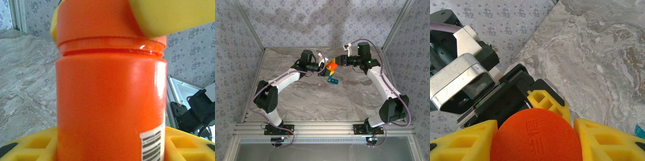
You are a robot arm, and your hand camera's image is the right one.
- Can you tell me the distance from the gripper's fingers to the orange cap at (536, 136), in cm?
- about 1.8cm
